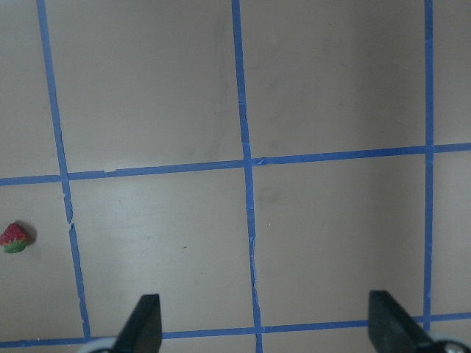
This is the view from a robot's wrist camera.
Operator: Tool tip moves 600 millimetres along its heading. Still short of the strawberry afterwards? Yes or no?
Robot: No
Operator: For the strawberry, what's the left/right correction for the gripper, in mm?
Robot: Left: 303 millimetres
